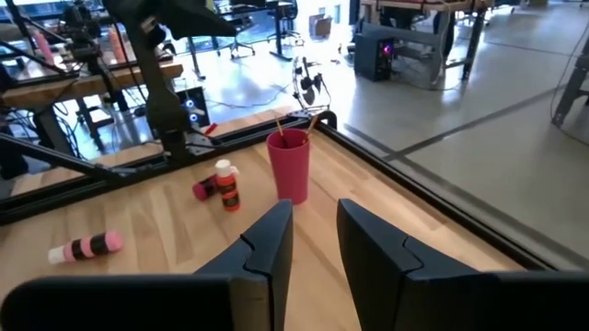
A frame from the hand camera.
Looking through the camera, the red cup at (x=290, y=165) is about 52.4 centimetres away.
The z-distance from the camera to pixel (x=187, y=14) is 33.1 centimetres.
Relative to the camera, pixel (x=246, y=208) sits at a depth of 57.8 centimetres.
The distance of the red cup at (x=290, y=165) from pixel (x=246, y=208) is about 13.0 centimetres.
